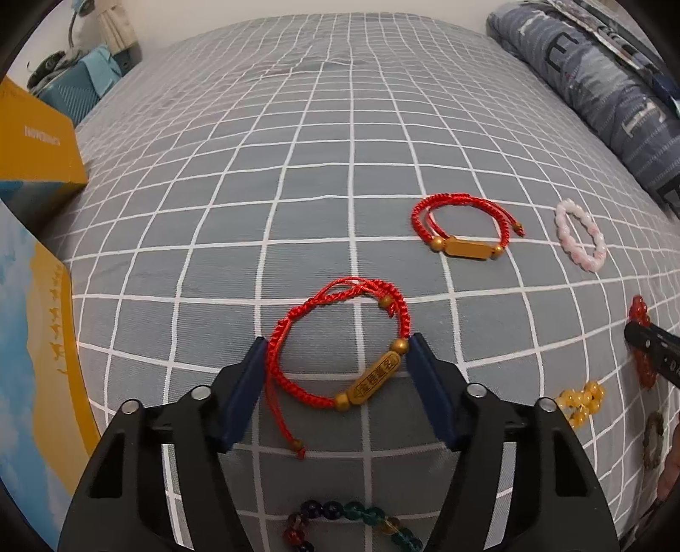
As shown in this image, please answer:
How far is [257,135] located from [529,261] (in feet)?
0.814

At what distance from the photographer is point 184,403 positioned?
0.065 metres

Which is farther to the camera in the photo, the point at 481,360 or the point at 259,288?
the point at 259,288

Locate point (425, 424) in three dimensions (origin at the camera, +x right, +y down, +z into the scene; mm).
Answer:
(39, 64, 99)

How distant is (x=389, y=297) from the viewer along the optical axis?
0.122 meters

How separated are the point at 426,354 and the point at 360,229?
0.270 ft

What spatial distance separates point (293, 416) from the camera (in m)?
0.102

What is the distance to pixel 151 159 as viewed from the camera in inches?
8.23

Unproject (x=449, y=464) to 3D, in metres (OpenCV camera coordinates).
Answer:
(0.050, 0.084, 0.089)

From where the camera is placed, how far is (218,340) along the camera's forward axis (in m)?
0.117

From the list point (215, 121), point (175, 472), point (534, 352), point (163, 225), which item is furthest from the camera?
point (215, 121)

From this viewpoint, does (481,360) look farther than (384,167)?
No

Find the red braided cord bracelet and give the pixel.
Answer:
(336, 340)

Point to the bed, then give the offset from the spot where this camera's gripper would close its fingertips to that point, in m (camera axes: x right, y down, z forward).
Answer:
(323,140), offset (-0.012, -0.153, 0.070)

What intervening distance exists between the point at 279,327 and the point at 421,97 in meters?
0.330

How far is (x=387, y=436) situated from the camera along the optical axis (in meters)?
0.097

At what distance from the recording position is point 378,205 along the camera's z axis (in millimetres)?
158

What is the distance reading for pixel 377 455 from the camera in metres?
0.094
